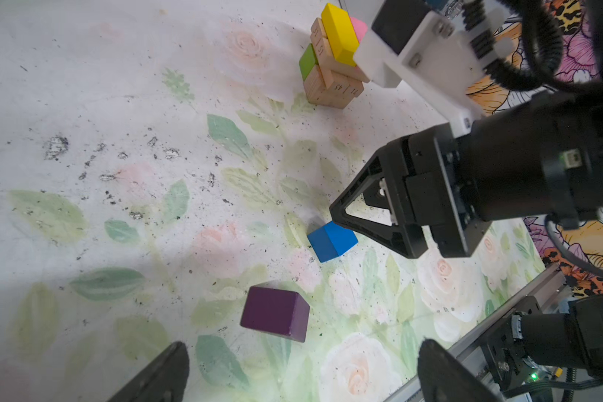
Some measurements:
Input: Would the hand remain short of the green block @ (308,60) following a 20 centimeters forward move along its axis? True or false?
Output: True
Input: Do the fingers need to come up or go down in the wrist cam's view to aim at the green block @ (308,60)?
Output: Up
Input: Give the horizontal offset in the image from the fingertips to the blue block @ (332,239).
Output: Right 2.7 centimeters
Input: Say how far the tool tip is from the purple block @ (275,312).
Output: 9.9 centimeters
Input: What is the projected distance from the fingertips to the blue block @ (332,239) along the approach direction?
Output: 13.1 centimeters
